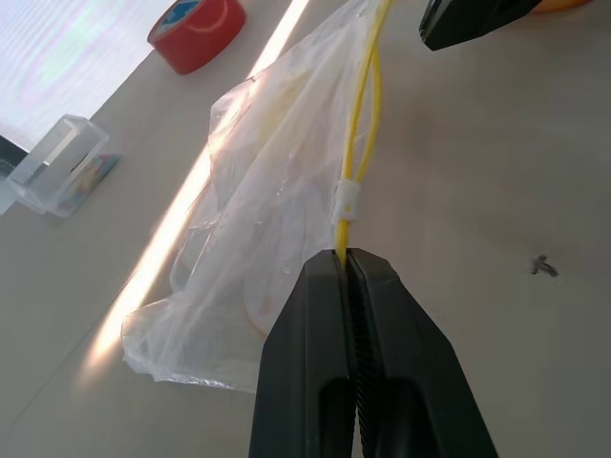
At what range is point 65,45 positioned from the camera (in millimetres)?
666

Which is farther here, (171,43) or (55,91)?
(55,91)

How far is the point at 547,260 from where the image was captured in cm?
11.2

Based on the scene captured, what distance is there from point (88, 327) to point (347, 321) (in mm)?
233

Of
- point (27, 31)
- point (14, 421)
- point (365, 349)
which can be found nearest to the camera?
point (365, 349)

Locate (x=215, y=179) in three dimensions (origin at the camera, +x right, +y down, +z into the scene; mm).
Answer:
(-57, -31, 237)

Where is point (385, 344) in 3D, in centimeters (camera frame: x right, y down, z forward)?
(1.3, 2.0, 6.3)

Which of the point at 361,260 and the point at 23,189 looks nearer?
the point at 361,260

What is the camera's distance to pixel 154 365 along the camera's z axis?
0.169 meters

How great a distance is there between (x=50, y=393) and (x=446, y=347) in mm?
253

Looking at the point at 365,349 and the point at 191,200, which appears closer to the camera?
the point at 365,349

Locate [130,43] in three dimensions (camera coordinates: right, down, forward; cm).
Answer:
(-33.7, -35.8, 71.5)

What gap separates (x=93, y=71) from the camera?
2.302 feet

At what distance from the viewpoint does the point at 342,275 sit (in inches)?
3.21

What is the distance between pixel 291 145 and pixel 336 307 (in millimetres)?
119

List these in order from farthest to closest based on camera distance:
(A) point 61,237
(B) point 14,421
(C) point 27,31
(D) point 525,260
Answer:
(C) point 27,31 → (A) point 61,237 → (B) point 14,421 → (D) point 525,260

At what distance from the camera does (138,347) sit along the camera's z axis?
0.182 metres

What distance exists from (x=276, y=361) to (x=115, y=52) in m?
0.821

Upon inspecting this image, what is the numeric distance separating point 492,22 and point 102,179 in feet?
1.206

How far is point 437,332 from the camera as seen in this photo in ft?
0.218

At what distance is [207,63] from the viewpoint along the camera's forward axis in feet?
1.312

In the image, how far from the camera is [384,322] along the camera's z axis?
0.220 ft

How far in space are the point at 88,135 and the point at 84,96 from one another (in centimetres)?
42.5
